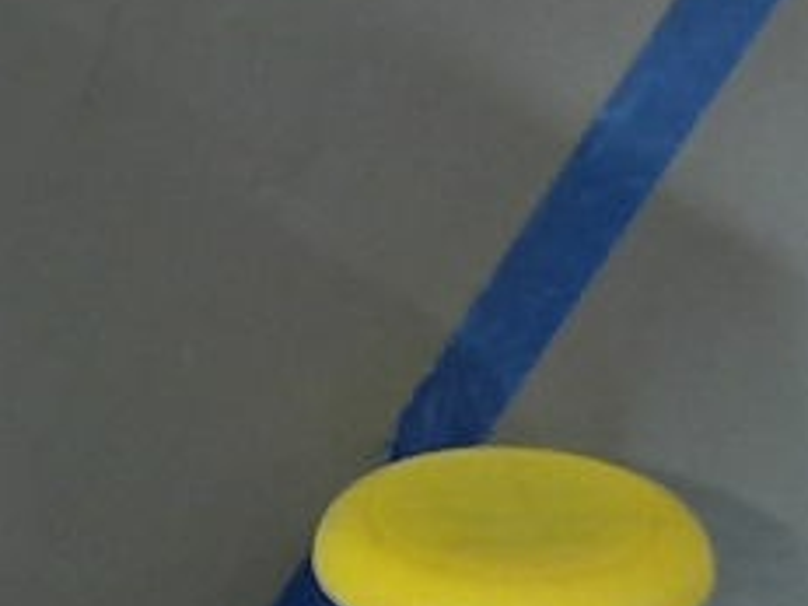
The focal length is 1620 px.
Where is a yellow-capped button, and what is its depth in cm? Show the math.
Location: (505, 558)
Edges: (316, 562), (711, 562)
Span in pixels = 711 - 316 = 395 px
Physical span ~ 3.8 cm
Distance = focal length * physical span / span in pixels = 1620 * 3.8 / 395 = 15.6 cm
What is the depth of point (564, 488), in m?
0.163
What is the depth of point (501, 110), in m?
0.175
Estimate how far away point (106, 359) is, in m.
0.174
